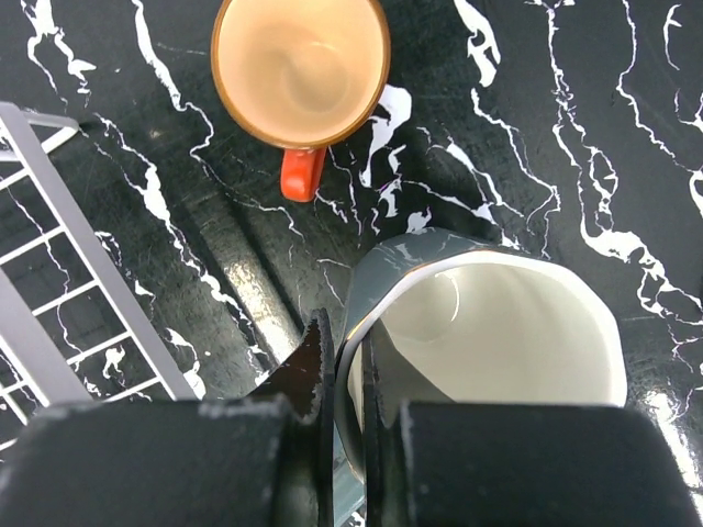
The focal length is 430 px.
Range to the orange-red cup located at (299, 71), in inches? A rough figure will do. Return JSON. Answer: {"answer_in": 8}
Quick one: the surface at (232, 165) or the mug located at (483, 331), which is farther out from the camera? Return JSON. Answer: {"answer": "surface at (232, 165)"}
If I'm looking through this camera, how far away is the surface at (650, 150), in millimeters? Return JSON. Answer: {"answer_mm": 208}
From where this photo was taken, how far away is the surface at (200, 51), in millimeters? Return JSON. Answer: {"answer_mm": 205}
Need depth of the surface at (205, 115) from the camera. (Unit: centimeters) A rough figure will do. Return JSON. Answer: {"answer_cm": 21}
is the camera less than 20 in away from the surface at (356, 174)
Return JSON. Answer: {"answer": true}
